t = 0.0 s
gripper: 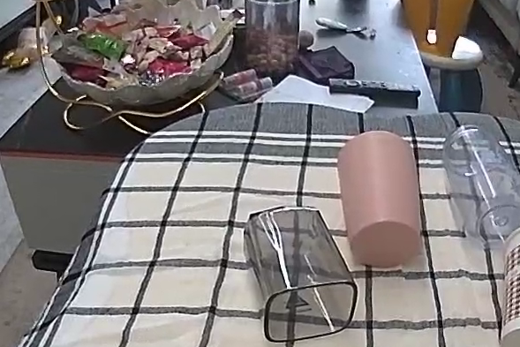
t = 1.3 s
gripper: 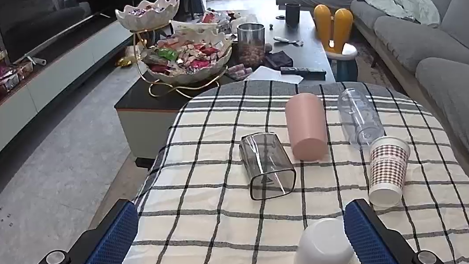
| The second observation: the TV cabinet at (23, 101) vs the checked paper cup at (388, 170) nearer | The checked paper cup. |
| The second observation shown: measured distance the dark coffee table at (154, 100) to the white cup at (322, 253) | 27.2 inches. |
